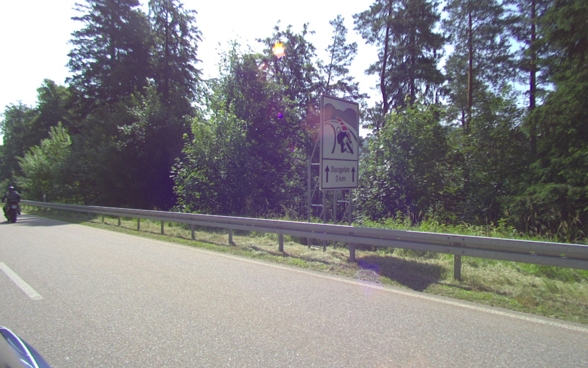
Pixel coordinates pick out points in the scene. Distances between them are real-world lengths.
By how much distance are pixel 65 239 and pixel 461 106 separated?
29.2 metres

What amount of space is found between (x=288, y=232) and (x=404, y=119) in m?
8.63

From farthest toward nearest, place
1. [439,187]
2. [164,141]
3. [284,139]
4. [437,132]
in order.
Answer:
[164,141] → [284,139] → [439,187] → [437,132]

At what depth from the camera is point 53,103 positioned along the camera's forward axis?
214ft

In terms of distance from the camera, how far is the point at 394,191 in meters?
12.5

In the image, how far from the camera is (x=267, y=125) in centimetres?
1907

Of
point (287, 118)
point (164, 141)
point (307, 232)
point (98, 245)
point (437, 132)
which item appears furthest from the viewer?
point (164, 141)

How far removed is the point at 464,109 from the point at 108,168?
91.6 feet

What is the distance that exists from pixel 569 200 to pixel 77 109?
42234mm

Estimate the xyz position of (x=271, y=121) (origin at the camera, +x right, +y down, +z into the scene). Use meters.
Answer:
(-1.33, -3.70, 20.92)

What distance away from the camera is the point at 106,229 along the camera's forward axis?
45.9 ft

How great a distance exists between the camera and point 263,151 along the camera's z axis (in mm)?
19274

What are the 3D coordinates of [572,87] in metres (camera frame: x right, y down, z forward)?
(9.21, -3.08, 11.13)

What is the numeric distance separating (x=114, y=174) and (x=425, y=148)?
796 inches

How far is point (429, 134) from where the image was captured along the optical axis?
46.2ft

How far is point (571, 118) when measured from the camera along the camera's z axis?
11.4 metres

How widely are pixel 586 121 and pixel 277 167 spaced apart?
50.0ft

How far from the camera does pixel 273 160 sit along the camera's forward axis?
22.0m

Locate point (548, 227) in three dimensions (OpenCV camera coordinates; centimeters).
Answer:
(1003, 167, 1327)

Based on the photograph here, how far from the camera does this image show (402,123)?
46.2 ft

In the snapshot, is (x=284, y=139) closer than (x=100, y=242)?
No

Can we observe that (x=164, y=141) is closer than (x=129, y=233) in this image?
No

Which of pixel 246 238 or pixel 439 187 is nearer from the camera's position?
pixel 246 238
